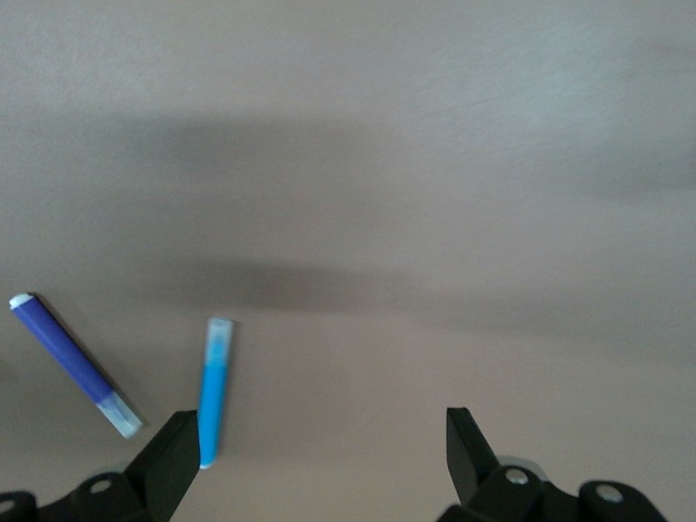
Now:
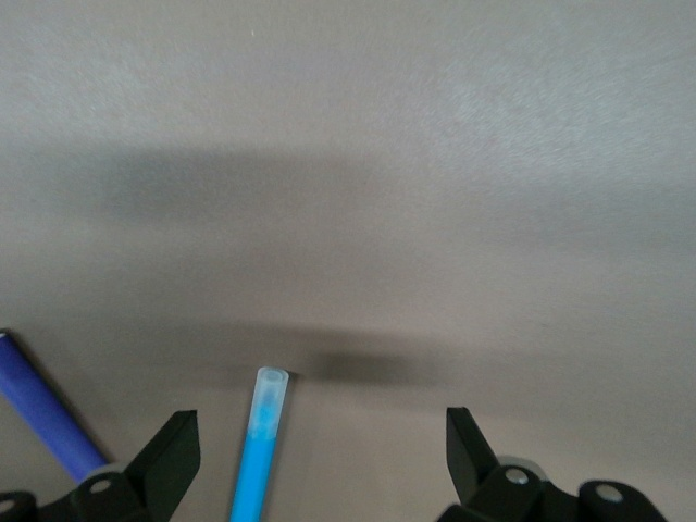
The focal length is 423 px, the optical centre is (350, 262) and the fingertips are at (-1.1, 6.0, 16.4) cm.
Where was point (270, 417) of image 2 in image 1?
[220, 352]
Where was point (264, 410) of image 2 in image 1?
[216, 347]
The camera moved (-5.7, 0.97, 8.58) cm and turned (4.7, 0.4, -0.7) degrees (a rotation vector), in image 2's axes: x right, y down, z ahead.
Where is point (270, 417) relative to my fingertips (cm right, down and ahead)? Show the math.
Same point in image 1: (220, 352)
Lens distortion: small
Corrected for the turn = (220, 352) rotated by (-4.7, -0.4, 0.7) degrees = (213, 388)
Disparity in x = 213 - 270 = -57 px
Pixels from centre = 213 - 350 = -137 px
Depth = (focal length · move right - pixels from centre · move ahead) / disparity = (423 · (-5.7) - (-137) · 8.58) / (-57) = (-2411.1 - (-1175.46)) / (-57) = -1235.64 / (-57) = 21.7 cm
Right of the camera = (x - centre x) · depth / focal length = (270 - 350) · 21.7 / 423 = -4.1 cm
Down from the camera = (y - centre y) · depth / focal length = (417 - 262) · 21.7 / 423 = 8.0 cm
Offset = (right, down, depth) - fingertips = (-4.1, 8.0, 21.7) - (-1.1, 6.0, 16.4) = (-3.0, 2.0, 5.3) cm
Between the fingers? no
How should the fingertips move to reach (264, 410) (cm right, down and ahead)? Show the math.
Same point in image 1: (216, 347)
Lens distortion: small
Corrected for the turn = (216, 347) rotated by (-4.7, -0.4, 0.7) degrees = (209, 382)
Disparity in x = 209 - 264 = -55 px
Pixels from centre = 209 - 350 = -141 px
Depth = (focal length · move right - pixels from centre · move ahead) / disparity = (423 · (-5.7) - (-141) · 8.58) / (-55) = (-2411.1 - (-1209.78)) / (-55) = -1201.32 / (-55) = 21.8 cm
Right of the camera = (x - centre x) · depth / focal length = (264 - 350) · 21.8 / 423 = -4.4 cm
Down from the camera = (y - centre y) · depth / focal length = (410 - 262) · 21.8 / 423 = 7.6 cm
Offset = (right, down, depth) - fingertips = (-4.4, 7.6, 21.8) - (-1.1, 6.0, 16.4) = (-3.3, 1.6, 5.4) cm
Between the fingers? no
